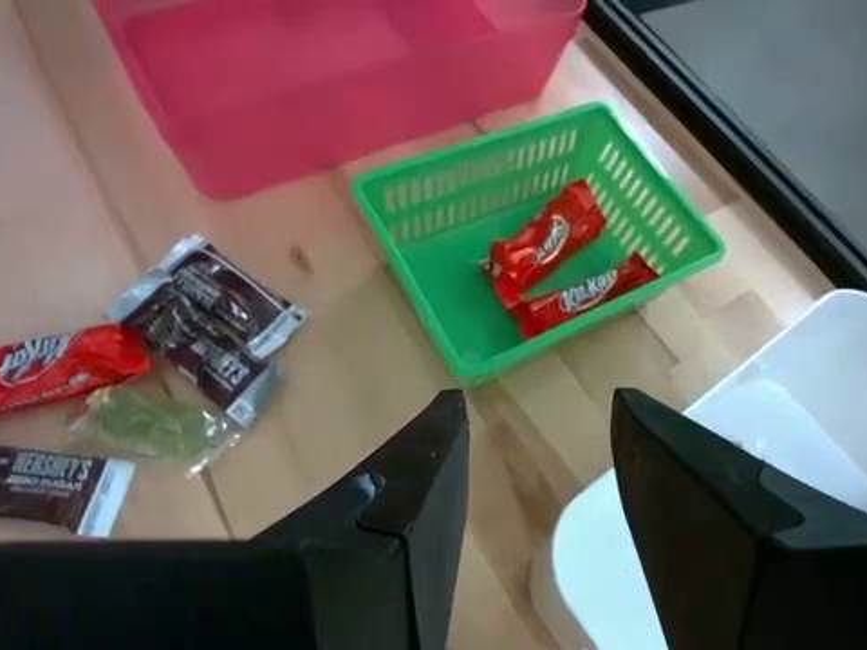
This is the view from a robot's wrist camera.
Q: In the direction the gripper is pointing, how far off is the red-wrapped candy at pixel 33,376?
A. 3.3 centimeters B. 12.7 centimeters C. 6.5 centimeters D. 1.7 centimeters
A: B
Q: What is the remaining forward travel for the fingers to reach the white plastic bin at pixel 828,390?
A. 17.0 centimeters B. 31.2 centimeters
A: A
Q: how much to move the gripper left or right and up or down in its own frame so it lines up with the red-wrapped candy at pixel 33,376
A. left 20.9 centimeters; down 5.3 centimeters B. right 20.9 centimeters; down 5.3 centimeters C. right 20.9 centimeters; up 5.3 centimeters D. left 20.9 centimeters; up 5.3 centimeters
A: A
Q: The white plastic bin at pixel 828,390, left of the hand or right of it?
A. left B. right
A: B
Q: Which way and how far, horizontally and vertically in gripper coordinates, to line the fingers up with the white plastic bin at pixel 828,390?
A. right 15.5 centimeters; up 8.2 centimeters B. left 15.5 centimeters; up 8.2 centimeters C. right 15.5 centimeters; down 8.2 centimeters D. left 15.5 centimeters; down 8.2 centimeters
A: C
